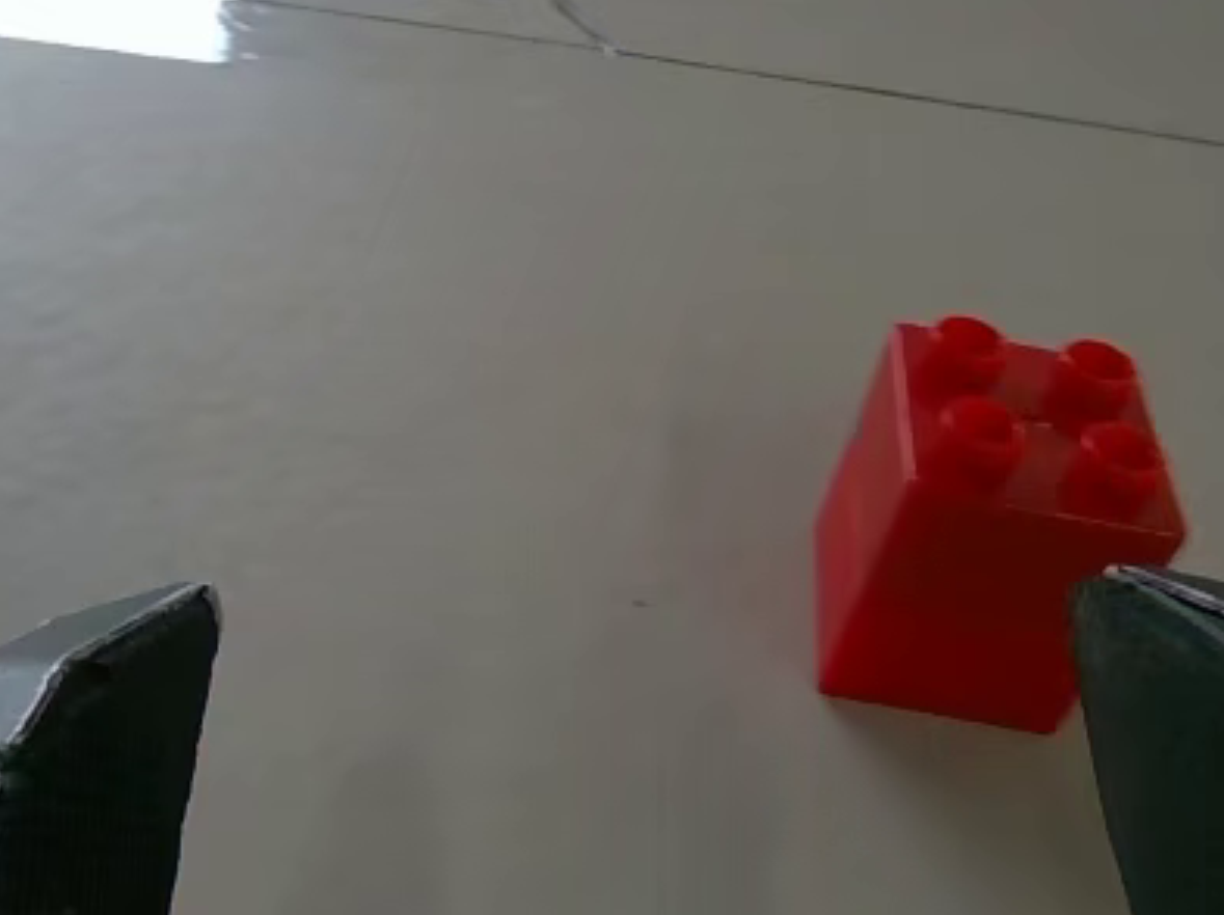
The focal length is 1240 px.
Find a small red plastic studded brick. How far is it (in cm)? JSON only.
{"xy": [1004, 474], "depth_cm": 13.4}
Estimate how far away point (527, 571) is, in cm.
15.9
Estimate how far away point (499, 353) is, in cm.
18.6
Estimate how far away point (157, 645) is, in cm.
8.9
